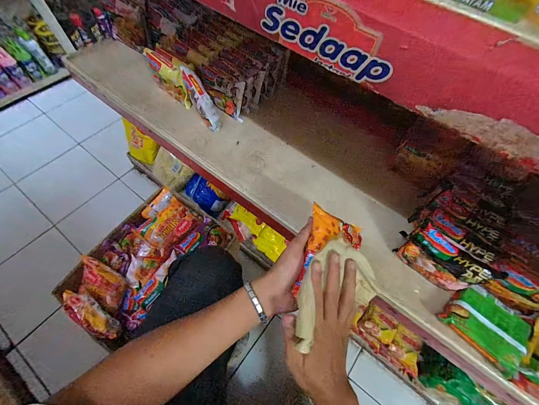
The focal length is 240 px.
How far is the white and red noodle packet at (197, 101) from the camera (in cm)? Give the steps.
Edge pixels: (180, 65), (219, 130)
True span ~ 19.2 cm
Apparent span = sqrt((219 - 180)**2 + (130 - 65)**2) = 76 px
Depth = focal length * true span / apparent span = 240 * 19.2 / 76 = 60.6 cm
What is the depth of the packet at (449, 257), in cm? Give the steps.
Edge pixels: (420, 226), (502, 279)
True span ~ 18.0 cm
Apparent span = sqrt((502 - 420)**2 + (279 - 226)**2) = 98 px
Depth = focal length * true span / apparent span = 240 * 18.0 / 98 = 44.1 cm
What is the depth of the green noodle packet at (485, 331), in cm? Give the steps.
Edge pixels: (454, 295), (526, 356)
True span ~ 16.7 cm
Apparent span = sqrt((526 - 454)**2 + (356 - 295)**2) = 94 px
Depth = focal length * true span / apparent span = 240 * 16.7 / 94 = 42.6 cm
